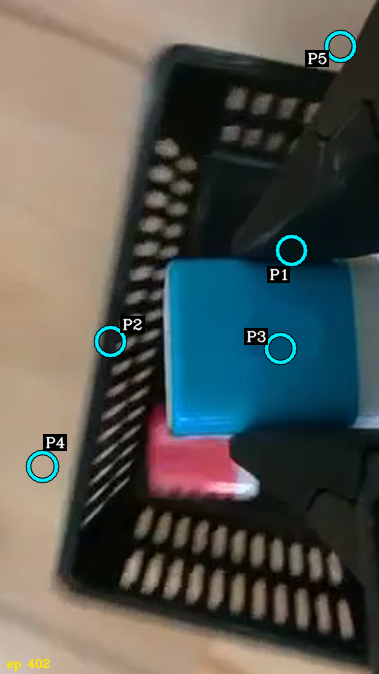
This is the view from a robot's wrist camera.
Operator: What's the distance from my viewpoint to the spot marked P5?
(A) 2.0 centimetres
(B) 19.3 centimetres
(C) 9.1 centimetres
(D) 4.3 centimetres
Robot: (B) 19.3 centimetres
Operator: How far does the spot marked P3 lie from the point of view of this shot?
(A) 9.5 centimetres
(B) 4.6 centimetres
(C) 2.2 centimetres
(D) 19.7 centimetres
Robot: (A) 9.5 centimetres
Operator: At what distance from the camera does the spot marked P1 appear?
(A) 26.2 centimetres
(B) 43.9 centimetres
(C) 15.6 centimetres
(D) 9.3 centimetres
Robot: (D) 9.3 centimetres
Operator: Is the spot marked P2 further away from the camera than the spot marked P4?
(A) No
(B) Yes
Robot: (A) No
